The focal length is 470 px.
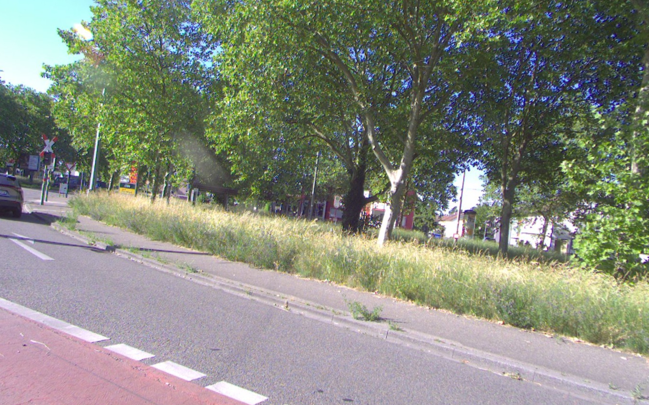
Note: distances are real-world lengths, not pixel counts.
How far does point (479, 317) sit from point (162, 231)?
1058cm

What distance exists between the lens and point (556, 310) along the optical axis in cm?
794

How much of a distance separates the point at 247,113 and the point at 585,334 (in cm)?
1269

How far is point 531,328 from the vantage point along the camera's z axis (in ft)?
26.3

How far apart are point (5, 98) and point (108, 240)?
81387 millimetres

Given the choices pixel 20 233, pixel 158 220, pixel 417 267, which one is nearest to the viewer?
pixel 417 267

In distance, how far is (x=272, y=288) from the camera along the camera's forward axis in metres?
9.14

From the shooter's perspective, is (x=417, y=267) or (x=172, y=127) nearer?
(x=417, y=267)

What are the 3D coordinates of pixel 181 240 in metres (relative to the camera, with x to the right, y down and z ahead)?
(-4.38, 1.14, 14.26)

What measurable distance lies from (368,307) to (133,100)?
62.8 feet

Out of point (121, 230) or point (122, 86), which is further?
point (122, 86)

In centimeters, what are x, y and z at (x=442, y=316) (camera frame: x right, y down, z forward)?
(211, 196, 843)

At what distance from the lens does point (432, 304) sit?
9029 mm

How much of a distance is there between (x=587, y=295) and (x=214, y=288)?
6.73 metres

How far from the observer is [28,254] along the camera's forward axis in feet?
32.8

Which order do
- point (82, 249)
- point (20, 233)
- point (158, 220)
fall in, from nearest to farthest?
point (82, 249) < point (20, 233) < point (158, 220)

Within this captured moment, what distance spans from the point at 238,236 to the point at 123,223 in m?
6.48

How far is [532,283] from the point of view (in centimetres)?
796

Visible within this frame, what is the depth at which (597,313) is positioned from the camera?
7963 mm

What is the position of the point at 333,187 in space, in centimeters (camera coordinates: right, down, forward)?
(112, -197, 6283)

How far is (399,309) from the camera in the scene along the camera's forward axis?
8511mm

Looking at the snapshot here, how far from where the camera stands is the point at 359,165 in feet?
103

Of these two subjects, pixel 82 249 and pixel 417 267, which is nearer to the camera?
pixel 417 267
